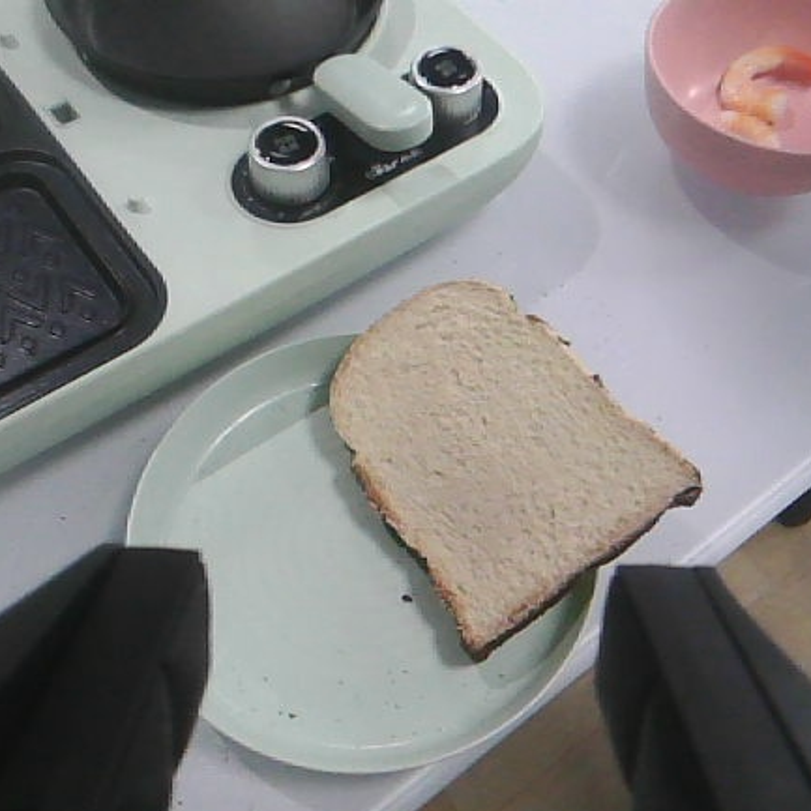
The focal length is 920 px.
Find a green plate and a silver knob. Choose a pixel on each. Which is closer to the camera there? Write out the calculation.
Green plate: at (343, 673), depth ≈ 34.8 cm
Silver knob: at (289, 160), depth ≈ 38.6 cm
Depths: 34.8 < 38.6
Closer: green plate
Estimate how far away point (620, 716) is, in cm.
10.4
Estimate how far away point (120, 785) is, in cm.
7.7
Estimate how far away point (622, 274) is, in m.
0.456
